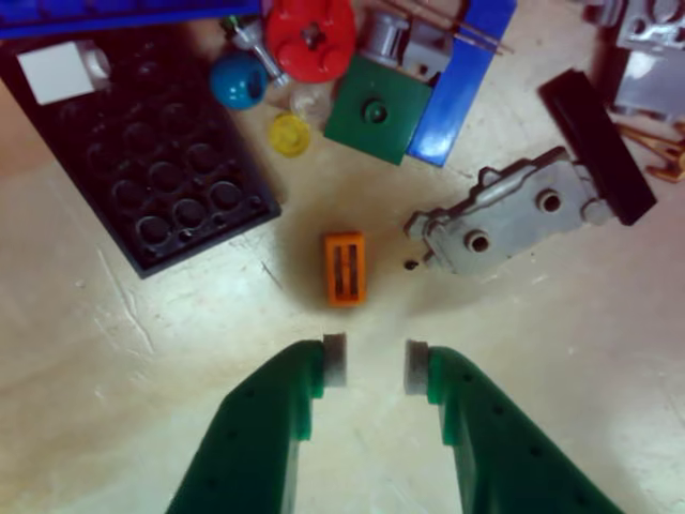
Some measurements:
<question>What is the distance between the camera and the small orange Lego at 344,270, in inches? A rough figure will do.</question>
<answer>roughly 4 in</answer>
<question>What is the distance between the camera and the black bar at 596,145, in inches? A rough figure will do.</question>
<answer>roughly 4 in</answer>
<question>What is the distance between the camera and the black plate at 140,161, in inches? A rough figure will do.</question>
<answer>roughly 4 in</answer>
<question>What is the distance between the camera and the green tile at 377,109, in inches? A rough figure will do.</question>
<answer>roughly 4 in</answer>
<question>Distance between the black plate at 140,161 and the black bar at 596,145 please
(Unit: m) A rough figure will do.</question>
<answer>roughly 0.12 m</answer>
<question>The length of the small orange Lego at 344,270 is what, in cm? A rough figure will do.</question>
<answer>roughly 2 cm</answer>
